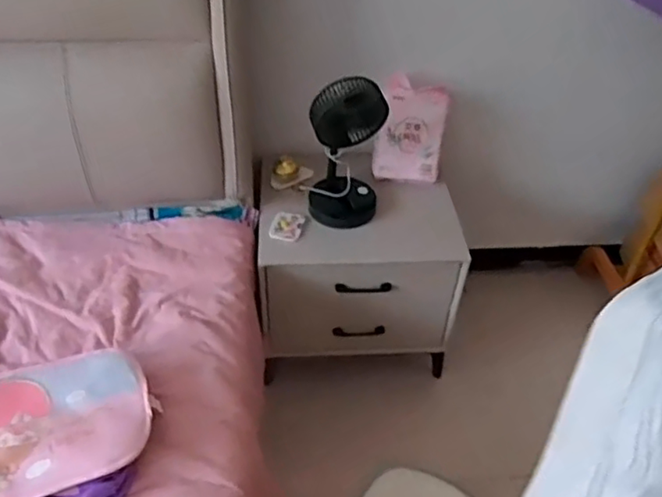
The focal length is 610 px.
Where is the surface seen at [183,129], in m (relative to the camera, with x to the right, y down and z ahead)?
(-0.321, -0.260, 1.324)

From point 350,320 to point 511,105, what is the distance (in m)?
1.00

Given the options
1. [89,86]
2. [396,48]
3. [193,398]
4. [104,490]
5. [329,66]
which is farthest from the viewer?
[396,48]

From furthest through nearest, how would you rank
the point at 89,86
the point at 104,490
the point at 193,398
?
the point at 89,86 > the point at 193,398 > the point at 104,490

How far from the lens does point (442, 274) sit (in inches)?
54.14

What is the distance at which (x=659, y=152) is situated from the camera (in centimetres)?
176.5

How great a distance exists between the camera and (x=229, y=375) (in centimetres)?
108.1

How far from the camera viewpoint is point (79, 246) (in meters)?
1.30

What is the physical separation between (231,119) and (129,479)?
68.9 centimetres

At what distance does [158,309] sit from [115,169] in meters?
0.33

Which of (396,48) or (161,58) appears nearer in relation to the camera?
(161,58)

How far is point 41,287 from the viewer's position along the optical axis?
1210 millimetres

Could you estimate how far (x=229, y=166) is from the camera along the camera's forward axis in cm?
131.0

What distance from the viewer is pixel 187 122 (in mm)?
1323

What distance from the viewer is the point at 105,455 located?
0.92 m

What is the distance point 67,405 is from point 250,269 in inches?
18.04

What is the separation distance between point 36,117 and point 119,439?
67.1cm

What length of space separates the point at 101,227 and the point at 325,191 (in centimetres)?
50.9

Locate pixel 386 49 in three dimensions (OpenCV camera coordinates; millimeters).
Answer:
(189, -674, 2057)

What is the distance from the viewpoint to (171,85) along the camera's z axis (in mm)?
1280

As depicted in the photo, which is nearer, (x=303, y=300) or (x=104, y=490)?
(x=104, y=490)

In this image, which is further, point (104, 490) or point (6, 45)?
point (6, 45)

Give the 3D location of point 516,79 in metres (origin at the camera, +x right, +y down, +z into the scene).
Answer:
(0.587, -0.535, 1.920)
